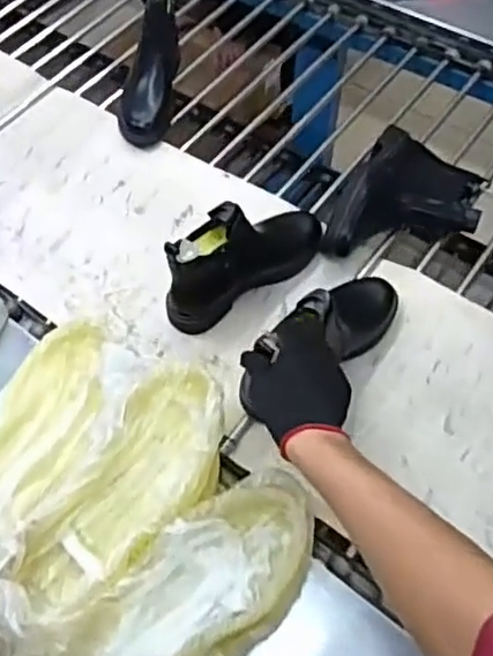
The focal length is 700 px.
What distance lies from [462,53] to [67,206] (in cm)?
74.0

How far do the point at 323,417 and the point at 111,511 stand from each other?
0.233 meters

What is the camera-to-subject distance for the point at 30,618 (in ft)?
2.077

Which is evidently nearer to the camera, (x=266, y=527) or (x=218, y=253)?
(x=266, y=527)

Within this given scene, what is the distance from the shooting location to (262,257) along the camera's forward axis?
2.887 ft

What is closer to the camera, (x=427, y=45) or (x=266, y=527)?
(x=266, y=527)

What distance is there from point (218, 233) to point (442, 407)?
0.333 m

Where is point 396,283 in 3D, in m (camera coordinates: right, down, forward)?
(0.194, -0.065, 0.940)

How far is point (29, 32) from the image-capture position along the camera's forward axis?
126.4 centimetres

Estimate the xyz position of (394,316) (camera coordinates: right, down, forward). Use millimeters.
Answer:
(185, -21, 915)

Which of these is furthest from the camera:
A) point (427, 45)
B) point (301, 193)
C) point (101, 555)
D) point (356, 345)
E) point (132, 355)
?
point (427, 45)

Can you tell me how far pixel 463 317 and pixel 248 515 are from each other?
0.393 m

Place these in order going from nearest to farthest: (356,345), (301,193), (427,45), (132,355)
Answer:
(132,355)
(356,345)
(301,193)
(427,45)

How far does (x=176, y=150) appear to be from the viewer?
1078 millimetres

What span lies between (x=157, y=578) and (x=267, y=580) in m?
0.110

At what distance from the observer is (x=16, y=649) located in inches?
26.17

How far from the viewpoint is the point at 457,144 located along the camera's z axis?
3.666ft

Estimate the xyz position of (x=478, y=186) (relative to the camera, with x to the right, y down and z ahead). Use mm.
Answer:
(337, -213, 1034)

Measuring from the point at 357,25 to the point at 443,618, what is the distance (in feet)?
3.476

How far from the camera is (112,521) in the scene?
71.9 centimetres

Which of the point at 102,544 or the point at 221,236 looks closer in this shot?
the point at 102,544

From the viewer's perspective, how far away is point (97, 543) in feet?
2.301

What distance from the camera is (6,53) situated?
1207 millimetres
